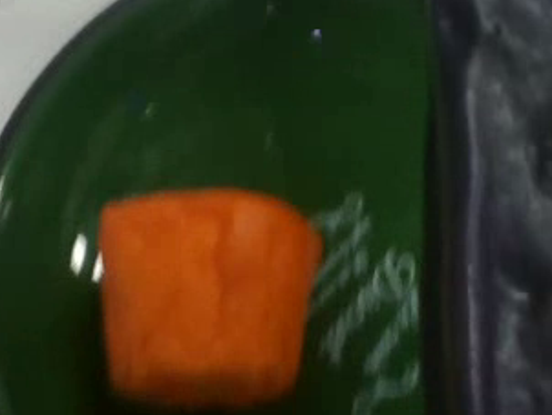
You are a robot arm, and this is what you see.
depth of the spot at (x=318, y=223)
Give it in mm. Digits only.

333

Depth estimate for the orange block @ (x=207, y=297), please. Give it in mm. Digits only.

278

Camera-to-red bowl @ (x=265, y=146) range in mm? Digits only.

Red bowl not visible

